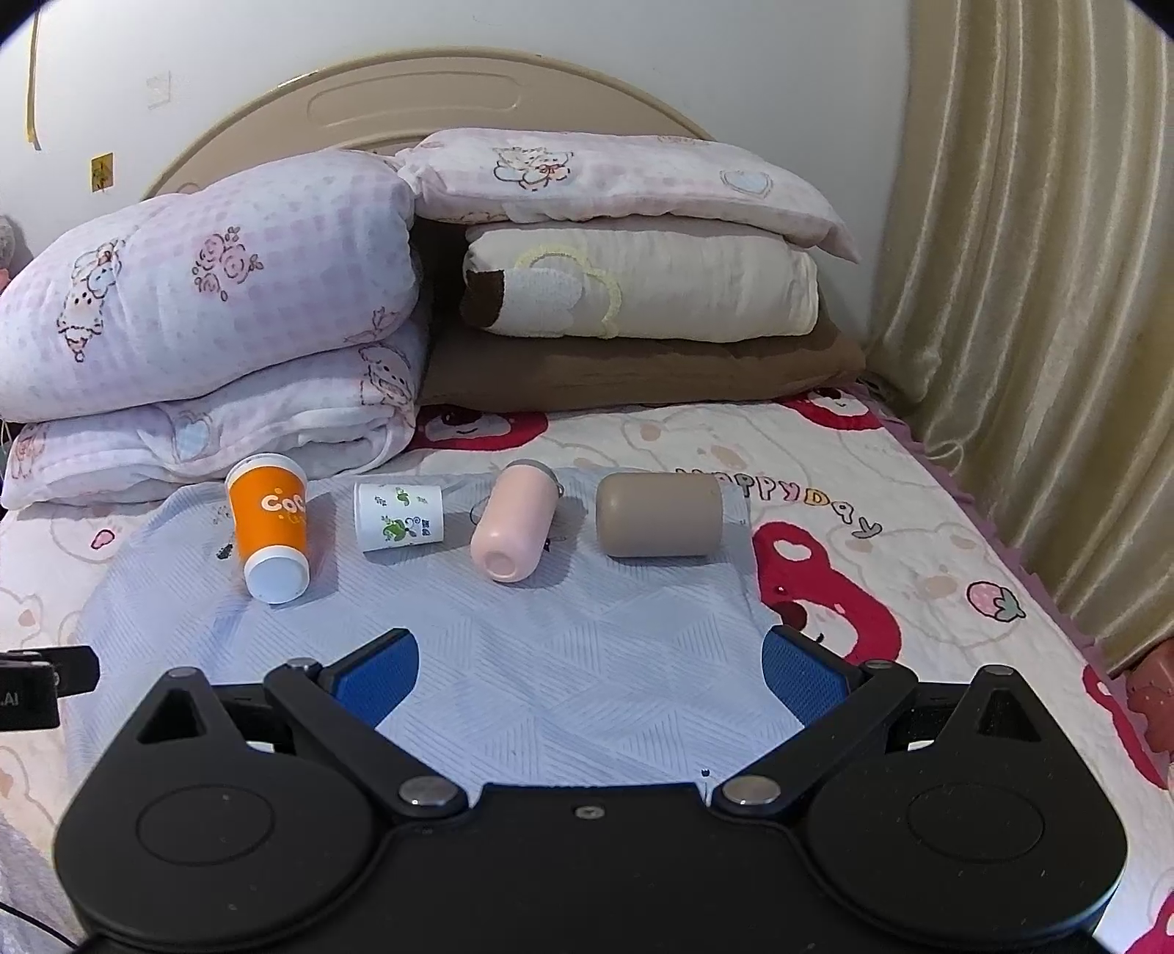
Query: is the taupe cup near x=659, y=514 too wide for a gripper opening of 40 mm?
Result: Yes.
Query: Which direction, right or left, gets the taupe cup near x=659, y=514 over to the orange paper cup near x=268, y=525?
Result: left
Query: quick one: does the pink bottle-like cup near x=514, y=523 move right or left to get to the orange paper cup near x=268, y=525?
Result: left
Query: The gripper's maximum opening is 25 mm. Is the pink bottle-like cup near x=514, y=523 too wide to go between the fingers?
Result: Yes.
